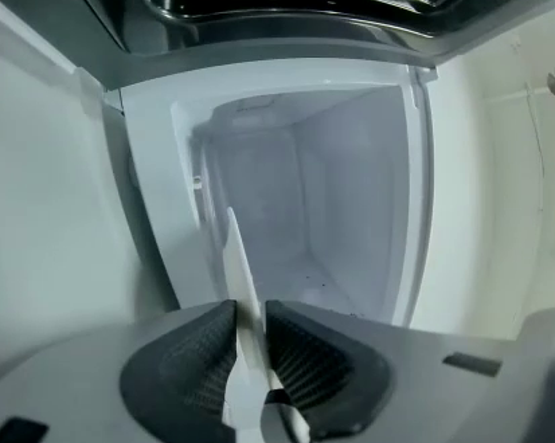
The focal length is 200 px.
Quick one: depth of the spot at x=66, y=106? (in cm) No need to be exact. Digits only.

6

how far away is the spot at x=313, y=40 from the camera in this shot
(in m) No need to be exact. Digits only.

0.08

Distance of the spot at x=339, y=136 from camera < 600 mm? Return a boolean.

True

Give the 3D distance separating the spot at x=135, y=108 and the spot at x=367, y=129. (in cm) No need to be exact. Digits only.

21

